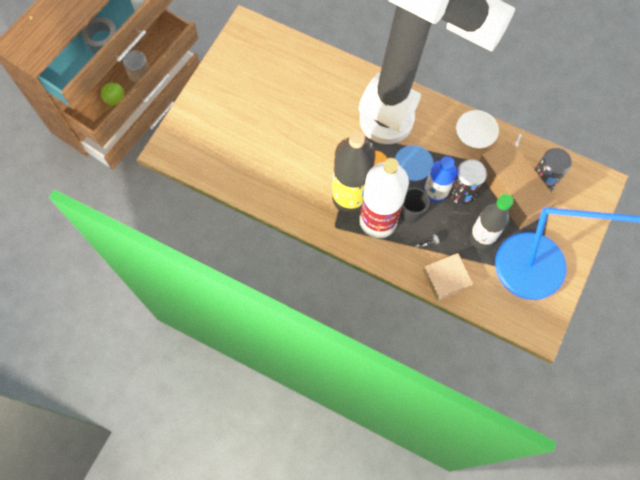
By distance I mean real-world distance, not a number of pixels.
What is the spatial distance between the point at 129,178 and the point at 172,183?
6.48 inches

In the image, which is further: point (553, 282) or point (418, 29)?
point (553, 282)

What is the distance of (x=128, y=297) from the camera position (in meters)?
2.589

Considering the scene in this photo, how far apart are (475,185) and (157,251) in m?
0.720

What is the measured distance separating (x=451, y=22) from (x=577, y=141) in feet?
4.832

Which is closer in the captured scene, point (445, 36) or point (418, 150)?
point (418, 150)

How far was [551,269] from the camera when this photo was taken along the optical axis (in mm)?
1692

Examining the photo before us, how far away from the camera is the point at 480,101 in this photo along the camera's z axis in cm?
286.5

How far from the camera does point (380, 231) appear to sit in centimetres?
169.1

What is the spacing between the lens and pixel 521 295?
1.673 m

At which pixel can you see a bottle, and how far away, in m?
(491,223), 1.587 m

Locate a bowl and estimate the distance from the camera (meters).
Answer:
[477, 129], 1.830 meters

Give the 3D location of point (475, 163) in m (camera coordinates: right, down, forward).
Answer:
(0.356, -0.175, 1.666)

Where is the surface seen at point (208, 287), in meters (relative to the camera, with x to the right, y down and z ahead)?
(-0.238, 0.101, 1.552)

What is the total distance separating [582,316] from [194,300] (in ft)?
4.829

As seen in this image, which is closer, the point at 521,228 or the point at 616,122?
the point at 521,228

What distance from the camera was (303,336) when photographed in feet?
5.009

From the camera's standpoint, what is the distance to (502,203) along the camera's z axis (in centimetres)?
151.6

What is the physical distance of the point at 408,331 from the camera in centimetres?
255.5
